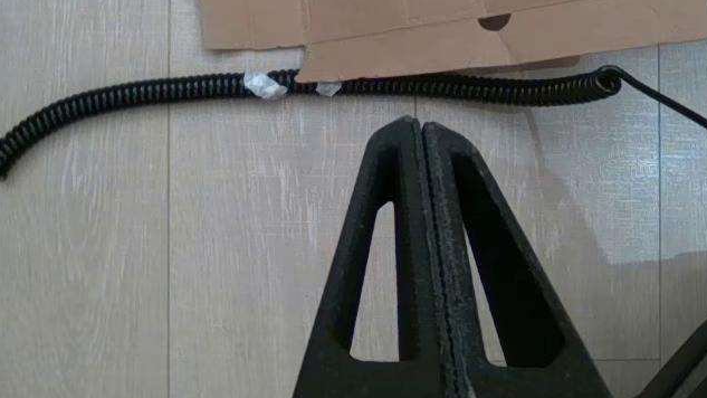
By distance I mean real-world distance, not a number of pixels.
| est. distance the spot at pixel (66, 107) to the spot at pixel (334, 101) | 216 mm |
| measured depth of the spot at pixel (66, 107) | 577 mm |
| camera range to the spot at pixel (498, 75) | 582 mm |
